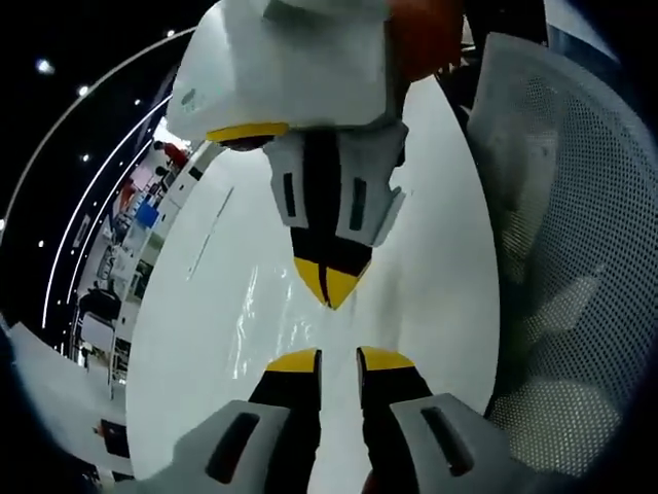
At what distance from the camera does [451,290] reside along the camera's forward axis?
0.171 metres

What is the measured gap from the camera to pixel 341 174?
0.100 meters

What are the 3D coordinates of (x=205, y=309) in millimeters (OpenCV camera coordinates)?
(-248, 118, 353)

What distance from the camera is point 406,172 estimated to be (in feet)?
0.875

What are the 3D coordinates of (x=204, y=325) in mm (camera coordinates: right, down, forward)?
(-241, 143, 332)

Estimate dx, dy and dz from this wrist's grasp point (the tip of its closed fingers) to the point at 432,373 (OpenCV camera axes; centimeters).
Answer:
(8.3, 5.3, 2.1)

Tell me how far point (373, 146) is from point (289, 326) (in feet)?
0.712

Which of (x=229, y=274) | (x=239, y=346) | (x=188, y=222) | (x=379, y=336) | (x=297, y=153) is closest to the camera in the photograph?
(x=297, y=153)

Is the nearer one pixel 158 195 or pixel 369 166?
pixel 369 166

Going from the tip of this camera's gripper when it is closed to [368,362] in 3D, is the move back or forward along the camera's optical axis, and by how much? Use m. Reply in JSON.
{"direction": "back", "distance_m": 0.037}

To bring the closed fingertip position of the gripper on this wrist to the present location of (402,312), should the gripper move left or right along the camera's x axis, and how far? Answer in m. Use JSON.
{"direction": "right", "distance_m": 0.064}

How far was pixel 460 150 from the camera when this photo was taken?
0.238 m

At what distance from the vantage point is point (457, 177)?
0.222 m

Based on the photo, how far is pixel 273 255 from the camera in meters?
0.318

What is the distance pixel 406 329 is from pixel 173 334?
51.8 cm

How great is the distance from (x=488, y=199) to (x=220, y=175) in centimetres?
89.0

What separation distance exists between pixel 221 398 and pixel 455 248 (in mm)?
362

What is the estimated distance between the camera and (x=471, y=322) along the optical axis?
149 millimetres

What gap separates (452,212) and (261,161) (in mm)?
535

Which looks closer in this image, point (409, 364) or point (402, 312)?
point (409, 364)

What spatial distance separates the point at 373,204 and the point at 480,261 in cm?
13.8

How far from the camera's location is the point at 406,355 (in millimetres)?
164

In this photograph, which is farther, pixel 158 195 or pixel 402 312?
pixel 158 195

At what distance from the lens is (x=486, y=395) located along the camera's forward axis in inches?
4.31

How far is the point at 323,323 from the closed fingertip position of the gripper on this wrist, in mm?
101

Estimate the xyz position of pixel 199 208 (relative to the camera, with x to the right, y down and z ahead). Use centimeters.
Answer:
(-50.5, -14.8, 69.7)

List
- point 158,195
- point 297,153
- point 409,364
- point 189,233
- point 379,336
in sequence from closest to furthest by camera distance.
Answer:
1. point 409,364
2. point 297,153
3. point 379,336
4. point 189,233
5. point 158,195
